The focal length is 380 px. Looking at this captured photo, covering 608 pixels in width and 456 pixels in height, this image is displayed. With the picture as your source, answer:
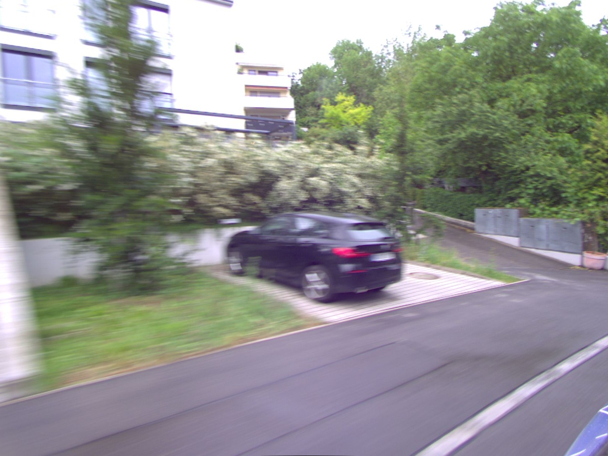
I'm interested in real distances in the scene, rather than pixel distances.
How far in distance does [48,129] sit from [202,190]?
11.6ft

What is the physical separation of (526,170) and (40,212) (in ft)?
52.7

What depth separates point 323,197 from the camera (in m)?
11.5

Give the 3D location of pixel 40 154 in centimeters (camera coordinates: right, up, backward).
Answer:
(-530, 142, -764)

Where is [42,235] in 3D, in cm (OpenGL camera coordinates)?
(-529, -14, -771)

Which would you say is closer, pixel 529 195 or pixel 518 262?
pixel 518 262

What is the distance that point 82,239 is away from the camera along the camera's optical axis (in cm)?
669

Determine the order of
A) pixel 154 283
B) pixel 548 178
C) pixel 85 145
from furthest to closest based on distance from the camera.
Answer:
pixel 548 178, pixel 154 283, pixel 85 145

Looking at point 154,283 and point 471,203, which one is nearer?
point 154,283

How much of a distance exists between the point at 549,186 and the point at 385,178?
6522 mm

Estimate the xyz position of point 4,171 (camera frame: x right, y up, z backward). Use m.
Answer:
(-5.68, 1.04, -7.22)

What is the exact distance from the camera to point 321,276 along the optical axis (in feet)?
20.7

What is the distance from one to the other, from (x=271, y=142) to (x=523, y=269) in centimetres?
846

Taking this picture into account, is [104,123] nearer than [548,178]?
Yes

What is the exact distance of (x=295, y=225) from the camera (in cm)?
699

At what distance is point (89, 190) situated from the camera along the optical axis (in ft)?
21.9

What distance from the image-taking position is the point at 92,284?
662 centimetres

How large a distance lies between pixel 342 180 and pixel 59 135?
757cm

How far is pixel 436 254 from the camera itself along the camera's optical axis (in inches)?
418

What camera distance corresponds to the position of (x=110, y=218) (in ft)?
22.4

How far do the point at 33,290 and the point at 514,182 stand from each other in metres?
16.3

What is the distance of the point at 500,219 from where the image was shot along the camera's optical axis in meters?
15.2

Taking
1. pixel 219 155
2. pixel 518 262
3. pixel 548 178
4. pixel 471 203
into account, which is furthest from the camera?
pixel 471 203
